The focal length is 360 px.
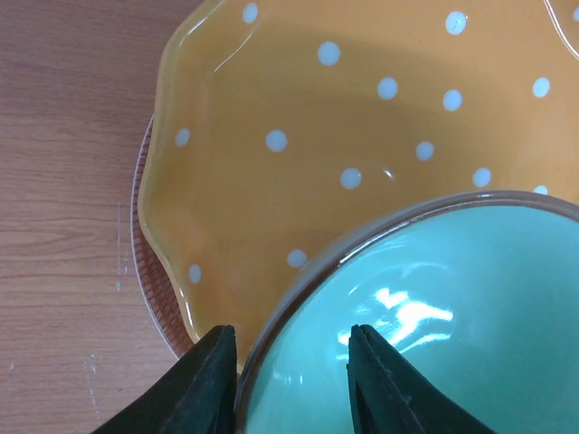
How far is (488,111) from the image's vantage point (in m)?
0.138

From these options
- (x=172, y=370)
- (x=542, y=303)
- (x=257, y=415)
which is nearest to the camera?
(x=172, y=370)

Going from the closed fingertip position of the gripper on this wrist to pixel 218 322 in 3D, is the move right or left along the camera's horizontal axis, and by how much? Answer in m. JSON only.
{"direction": "left", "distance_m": 0.027}

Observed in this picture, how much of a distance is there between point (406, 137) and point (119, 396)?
0.196m

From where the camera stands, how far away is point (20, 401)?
18.3cm

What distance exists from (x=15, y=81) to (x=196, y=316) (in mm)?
142

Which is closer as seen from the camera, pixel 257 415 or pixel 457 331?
pixel 257 415

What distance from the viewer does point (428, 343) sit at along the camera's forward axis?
4.83 inches

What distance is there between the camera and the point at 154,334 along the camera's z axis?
7.49 inches

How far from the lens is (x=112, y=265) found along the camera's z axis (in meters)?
0.182

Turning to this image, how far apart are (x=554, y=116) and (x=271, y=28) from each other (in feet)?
0.381

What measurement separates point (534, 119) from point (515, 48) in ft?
0.095

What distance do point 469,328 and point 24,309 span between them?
204 millimetres

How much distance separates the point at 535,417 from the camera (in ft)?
0.392

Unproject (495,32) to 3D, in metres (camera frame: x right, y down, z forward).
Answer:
(0.077, -0.069, 0.130)

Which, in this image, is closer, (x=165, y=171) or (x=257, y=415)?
(x=257, y=415)

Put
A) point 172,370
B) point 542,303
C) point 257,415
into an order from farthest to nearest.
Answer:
1. point 542,303
2. point 257,415
3. point 172,370

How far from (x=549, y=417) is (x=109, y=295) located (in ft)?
0.637

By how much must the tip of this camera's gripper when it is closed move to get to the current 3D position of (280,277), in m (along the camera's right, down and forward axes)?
(-0.004, -0.011, 0.047)

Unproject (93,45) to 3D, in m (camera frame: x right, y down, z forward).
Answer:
(-0.093, -0.083, 0.168)

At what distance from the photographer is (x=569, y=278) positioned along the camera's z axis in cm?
10.5

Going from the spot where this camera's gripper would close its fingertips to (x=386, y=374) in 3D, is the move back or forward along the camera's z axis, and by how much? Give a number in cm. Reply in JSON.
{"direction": "back", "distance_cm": 3.1}

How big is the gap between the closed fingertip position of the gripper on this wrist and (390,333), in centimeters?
4.5

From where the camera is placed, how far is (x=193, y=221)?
0.127 m

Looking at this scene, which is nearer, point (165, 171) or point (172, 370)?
point (172, 370)

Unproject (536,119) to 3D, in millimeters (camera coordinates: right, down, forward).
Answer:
(100, -39, 140)

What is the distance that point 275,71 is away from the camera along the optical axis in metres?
0.124
